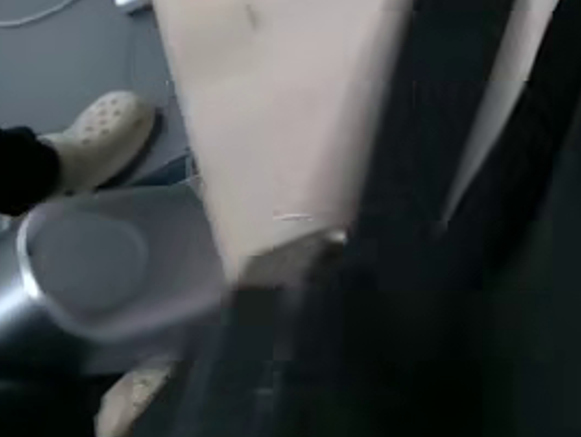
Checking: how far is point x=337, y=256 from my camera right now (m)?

Around 0.085 m.

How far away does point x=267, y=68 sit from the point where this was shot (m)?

Around 0.241 m.

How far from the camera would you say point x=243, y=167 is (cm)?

Around 23.0 cm.

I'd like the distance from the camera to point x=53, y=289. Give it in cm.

Around 43.2 cm.

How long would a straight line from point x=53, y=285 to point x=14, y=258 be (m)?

Around 0.022 m.

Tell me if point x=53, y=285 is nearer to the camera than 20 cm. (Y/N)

N.

